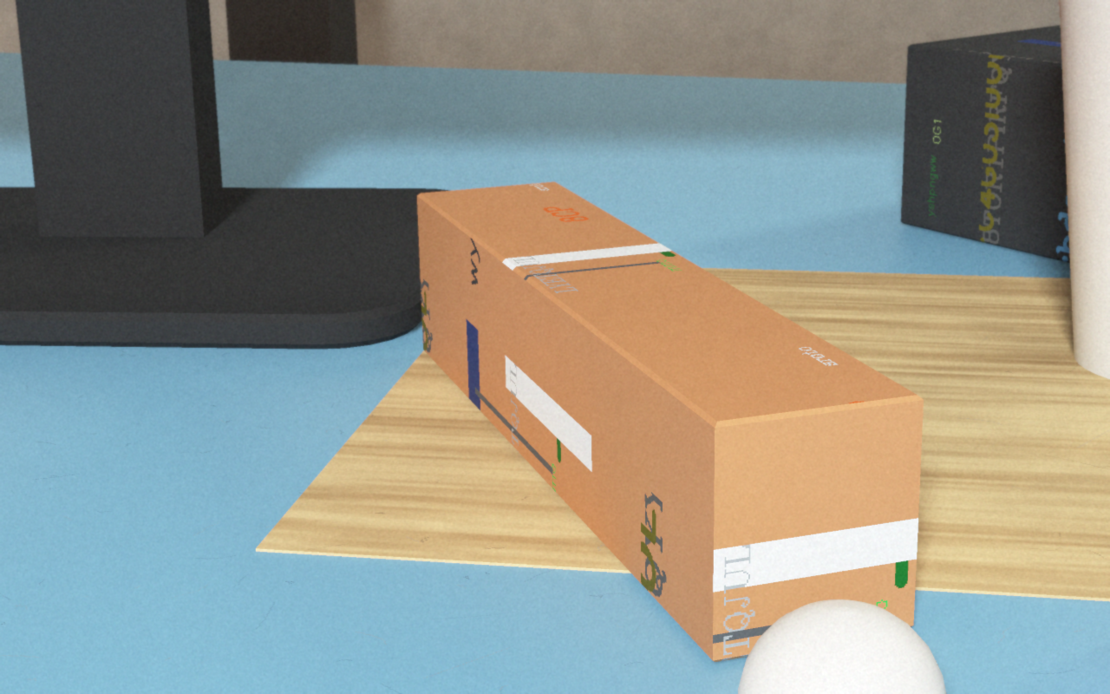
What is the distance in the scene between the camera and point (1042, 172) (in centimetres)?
57.1

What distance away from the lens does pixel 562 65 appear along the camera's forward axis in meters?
3.549

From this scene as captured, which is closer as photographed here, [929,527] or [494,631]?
[494,631]

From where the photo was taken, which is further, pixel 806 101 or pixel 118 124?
pixel 806 101

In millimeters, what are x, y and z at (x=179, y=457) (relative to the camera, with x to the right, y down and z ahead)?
(-87, 26, 416)

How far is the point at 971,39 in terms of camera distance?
2.021 ft

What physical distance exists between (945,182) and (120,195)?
273mm

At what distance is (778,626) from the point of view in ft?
0.867

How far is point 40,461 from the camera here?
1.360 feet

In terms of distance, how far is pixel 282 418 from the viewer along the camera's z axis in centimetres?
44.1

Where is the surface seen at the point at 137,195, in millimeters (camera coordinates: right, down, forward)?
(-135, -49, 581)

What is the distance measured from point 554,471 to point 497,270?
0.053 m

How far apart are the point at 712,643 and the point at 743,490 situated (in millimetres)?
28

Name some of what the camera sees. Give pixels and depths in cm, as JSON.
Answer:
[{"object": "box", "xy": [675, 412], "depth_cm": 31.5}]

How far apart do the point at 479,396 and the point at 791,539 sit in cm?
14.4

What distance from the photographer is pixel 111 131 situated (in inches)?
22.66

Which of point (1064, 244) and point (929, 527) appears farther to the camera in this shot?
point (1064, 244)

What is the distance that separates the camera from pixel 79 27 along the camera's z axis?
56.7cm
